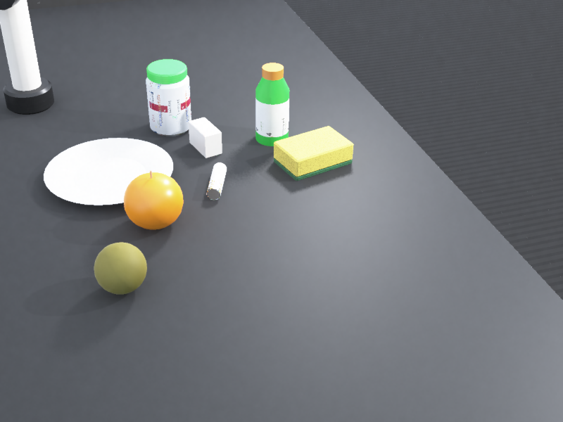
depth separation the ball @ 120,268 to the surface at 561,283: 138 centimetres.
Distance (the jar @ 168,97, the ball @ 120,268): 36 centimetres.
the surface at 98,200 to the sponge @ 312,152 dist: 29 centimetres.
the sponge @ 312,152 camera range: 103 centimetres.
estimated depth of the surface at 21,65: 114 centimetres.
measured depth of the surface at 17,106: 117 centimetres.
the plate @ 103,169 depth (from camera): 104 centimetres.
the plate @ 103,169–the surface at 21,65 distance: 24 centimetres.
